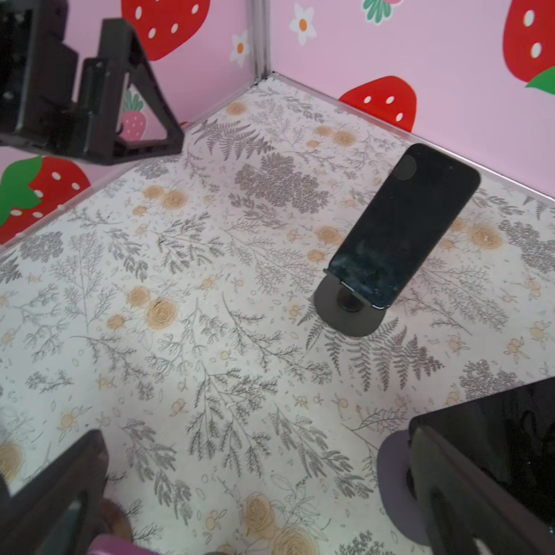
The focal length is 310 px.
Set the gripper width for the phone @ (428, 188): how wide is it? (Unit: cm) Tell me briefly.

The real-world width of the phone @ (428, 188) is close to 7.0 centimetres.

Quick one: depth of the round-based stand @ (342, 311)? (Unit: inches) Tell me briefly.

The camera is separated from the round-based stand @ (342, 311) by 14.7 inches.

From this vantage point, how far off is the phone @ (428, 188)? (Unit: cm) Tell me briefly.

Along the camera's viewing axis, the phone @ (428, 188) is 29.4 centimetres out.

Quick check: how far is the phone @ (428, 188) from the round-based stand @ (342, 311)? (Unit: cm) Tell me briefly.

Going straight from the phone @ (428, 188) to the round-based stand @ (342, 311) covers 15.3 centimetres.

